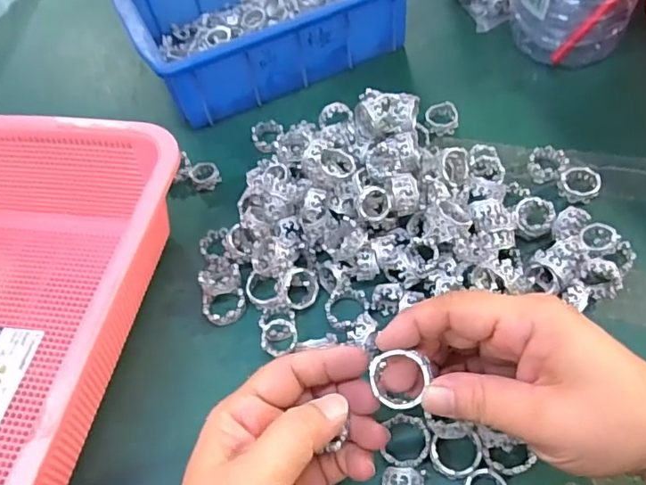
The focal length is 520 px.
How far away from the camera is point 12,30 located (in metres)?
0.589

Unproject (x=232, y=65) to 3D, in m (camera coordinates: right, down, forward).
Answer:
(-0.075, -0.146, 0.432)

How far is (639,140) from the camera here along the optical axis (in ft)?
1.310

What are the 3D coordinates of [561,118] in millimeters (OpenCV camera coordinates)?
(198, -103, 425)

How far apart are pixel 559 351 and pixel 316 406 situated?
0.103 m

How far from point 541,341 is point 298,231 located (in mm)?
190

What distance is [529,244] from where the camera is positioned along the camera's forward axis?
359 millimetres

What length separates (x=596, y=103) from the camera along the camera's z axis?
16.88 inches

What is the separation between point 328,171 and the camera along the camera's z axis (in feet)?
1.178

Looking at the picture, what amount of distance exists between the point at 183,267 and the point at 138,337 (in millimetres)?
60

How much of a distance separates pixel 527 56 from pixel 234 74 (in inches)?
10.41

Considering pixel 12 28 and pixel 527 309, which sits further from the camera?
pixel 12 28

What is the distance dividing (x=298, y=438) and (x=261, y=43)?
329 millimetres

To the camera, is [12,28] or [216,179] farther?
[12,28]

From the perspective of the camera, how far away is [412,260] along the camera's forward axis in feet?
1.130

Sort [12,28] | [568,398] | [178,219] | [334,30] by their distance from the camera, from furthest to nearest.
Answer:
[12,28] > [334,30] > [178,219] > [568,398]

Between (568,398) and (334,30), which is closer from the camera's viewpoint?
(568,398)

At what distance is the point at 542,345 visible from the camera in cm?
21.0

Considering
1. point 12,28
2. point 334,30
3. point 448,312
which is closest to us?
point 448,312

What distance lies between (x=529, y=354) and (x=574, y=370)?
18 mm

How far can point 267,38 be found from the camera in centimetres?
43.1

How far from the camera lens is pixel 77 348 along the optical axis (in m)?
0.261

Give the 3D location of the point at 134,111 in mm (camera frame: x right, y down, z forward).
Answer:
(-174, -121, 489)
